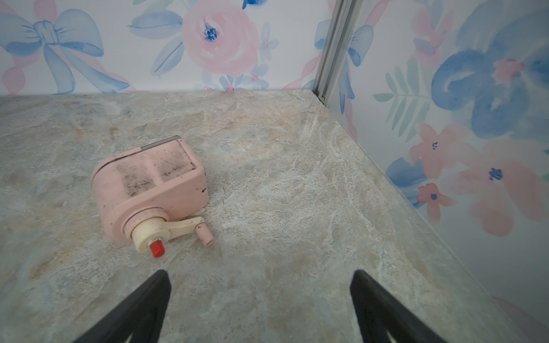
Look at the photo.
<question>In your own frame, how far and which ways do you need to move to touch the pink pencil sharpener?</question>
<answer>Estimate: 9.5 centimetres to the left, 0.6 centimetres up and 7.4 centimetres forward.</answer>
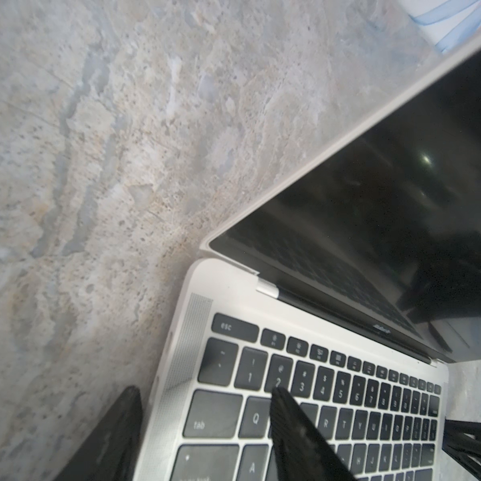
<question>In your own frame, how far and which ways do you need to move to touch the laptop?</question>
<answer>Estimate: 8.0 centimetres to the right, 3.7 centimetres up and 2.8 centimetres forward.</answer>
